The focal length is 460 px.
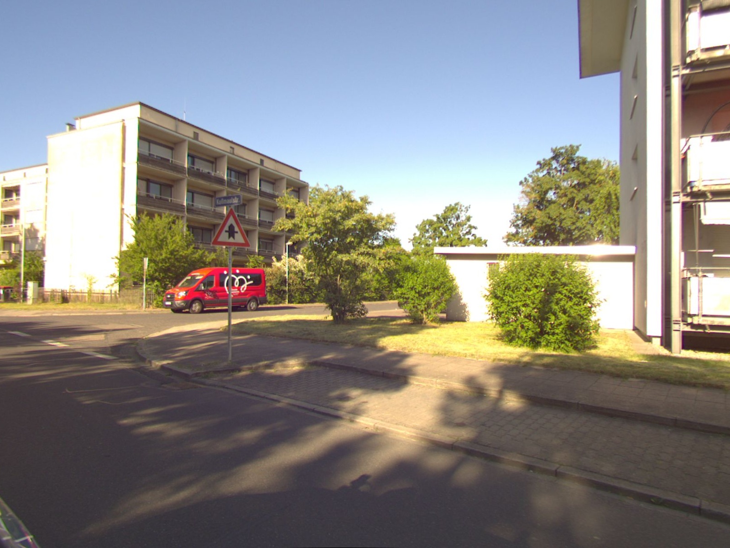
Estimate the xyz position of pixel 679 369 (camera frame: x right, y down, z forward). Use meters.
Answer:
(5.06, 1.49, 7.56)

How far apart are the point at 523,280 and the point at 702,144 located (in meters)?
4.72

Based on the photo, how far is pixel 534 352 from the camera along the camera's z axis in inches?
363

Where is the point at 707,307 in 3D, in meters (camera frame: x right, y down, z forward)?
(7.09, 0.68, 9.73)

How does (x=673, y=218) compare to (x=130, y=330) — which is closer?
(x=673, y=218)

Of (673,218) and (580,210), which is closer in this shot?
(673,218)

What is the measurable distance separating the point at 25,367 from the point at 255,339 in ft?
16.9

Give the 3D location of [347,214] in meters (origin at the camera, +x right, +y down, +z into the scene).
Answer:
(-0.57, -1.83, 14.41)

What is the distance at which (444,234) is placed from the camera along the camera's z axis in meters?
50.1

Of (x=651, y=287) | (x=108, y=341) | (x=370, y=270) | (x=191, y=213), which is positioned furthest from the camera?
(x=191, y=213)

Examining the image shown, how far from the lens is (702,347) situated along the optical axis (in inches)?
449

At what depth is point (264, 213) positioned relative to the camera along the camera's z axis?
44.1 m

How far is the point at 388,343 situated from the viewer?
10.3 metres

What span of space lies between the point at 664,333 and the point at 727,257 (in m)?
2.35

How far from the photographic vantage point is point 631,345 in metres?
11.2

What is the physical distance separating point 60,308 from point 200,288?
307 inches

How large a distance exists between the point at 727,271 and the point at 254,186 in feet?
118

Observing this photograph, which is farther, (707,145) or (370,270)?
(370,270)

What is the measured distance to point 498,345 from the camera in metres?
10.6

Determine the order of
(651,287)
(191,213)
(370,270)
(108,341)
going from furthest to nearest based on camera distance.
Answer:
(191,213) > (370,270) > (108,341) > (651,287)

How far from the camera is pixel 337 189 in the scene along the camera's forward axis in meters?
13.7

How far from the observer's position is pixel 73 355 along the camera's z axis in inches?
390

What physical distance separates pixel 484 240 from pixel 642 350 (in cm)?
4233
